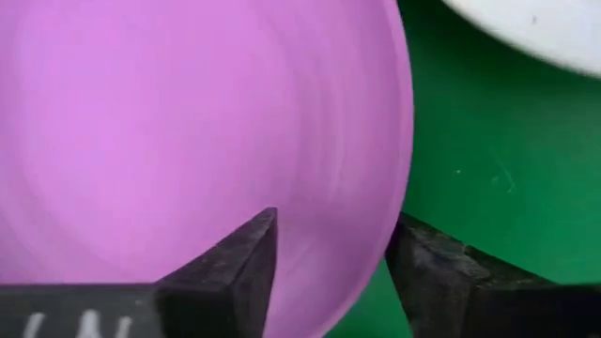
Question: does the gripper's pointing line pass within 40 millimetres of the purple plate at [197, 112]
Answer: No.

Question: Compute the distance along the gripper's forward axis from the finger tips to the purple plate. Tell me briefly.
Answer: 19 millimetres in the pointing direction.

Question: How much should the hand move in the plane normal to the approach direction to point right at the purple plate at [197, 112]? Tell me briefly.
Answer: The gripper should go 50 millimetres left and 37 millimetres up.

